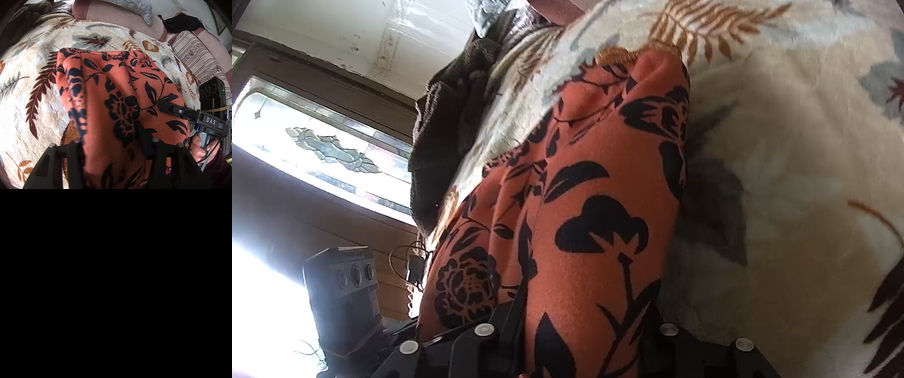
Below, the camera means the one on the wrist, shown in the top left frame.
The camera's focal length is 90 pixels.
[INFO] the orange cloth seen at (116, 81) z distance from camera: 4.7 inches
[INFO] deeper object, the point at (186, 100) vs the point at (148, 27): The point at (148, 27)
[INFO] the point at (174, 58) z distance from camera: 20.2 inches
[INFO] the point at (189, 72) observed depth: 21.5 inches
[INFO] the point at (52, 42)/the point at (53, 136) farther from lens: The point at (52, 42)
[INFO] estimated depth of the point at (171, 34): 22.0 inches
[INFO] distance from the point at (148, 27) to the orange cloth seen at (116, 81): 26.8 inches
